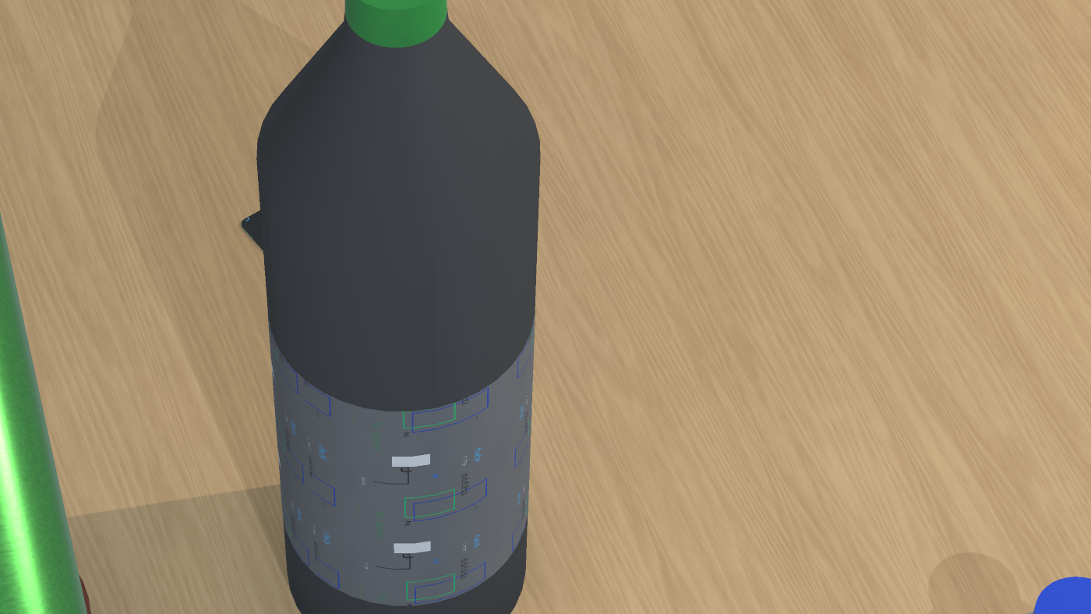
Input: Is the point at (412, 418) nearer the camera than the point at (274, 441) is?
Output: Yep.
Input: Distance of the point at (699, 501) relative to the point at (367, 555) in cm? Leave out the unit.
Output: 15.6
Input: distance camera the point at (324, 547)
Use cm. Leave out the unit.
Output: 108.0
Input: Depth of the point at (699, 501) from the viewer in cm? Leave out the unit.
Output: 117.2
